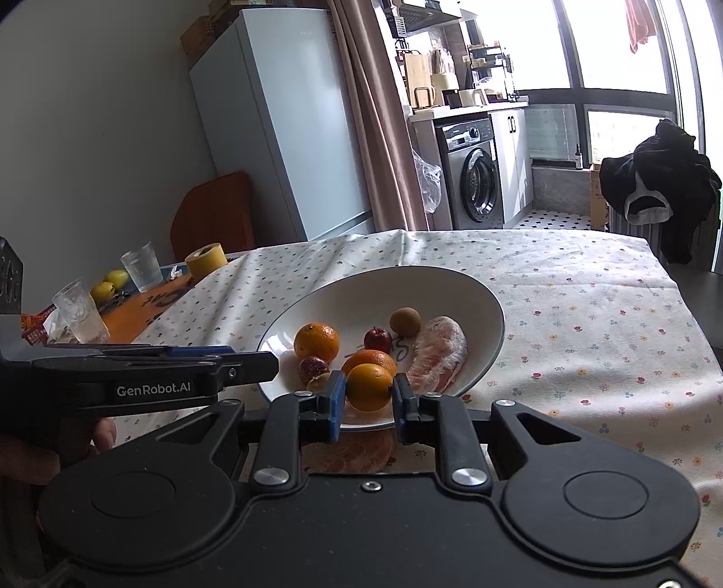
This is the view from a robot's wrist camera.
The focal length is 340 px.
1. What's the camera depth reading for the peeled pomelo segment near <440, 346>?
A) 25.2 centimetres
B) 13.2 centimetres
C) 48.1 centimetres
D) 6.9 centimetres
A
2. Could you check which is nearer to the camera, the white bowl near <357, 303> or the brown round fruit near <405, 321>?
A) the white bowl
B) the brown round fruit
B
3. Exceeds 1.5 centimetres in width: the brown round fruit near <405, 321>?
A) Yes
B) No
A
4. If I drew a straight line from the brown round fruit near <405, 321> to the peeled pomelo segment near <440, 346>, how long would it be?
A) 18.4 centimetres
B) 33.7 centimetres
C) 10.0 centimetres
D) 5.5 centimetres
D
